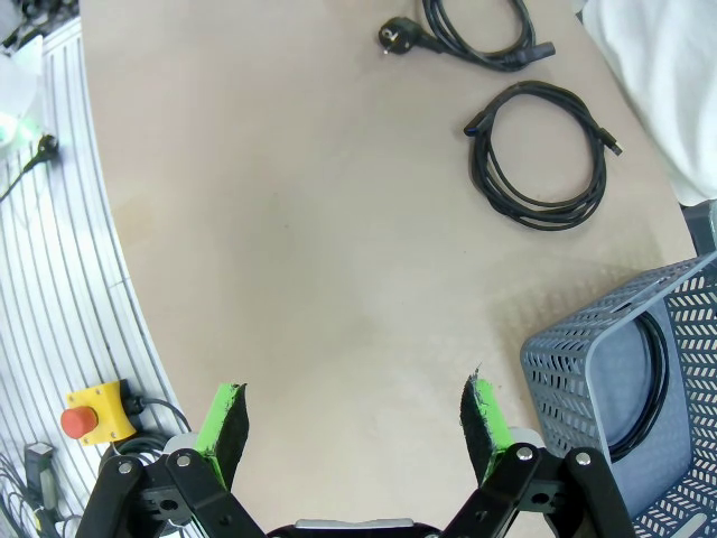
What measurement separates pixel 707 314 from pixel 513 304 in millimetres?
224

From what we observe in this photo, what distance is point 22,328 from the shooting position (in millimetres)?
461

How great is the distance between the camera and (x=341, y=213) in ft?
1.17

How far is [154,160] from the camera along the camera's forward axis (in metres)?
0.35

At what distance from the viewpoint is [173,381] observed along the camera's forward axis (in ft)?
1.10

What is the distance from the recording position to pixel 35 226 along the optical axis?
0.47m

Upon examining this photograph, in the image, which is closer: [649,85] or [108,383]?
[649,85]

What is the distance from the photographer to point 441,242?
0.36 meters

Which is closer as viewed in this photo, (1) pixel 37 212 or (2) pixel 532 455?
(2) pixel 532 455

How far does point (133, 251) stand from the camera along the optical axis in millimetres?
343

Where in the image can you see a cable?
(661, 370)

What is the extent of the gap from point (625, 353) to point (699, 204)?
23.9 cm

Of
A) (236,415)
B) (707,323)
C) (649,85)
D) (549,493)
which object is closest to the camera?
(549,493)

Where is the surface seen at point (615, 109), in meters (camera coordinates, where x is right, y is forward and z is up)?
(0.307, 0.387, 0.202)

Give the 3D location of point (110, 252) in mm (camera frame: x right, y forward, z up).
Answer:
(-340, 480, 35)

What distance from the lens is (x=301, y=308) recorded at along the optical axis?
34.9 centimetres

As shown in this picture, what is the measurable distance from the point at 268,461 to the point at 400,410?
12.9 cm

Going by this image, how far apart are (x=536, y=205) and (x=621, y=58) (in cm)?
25.1
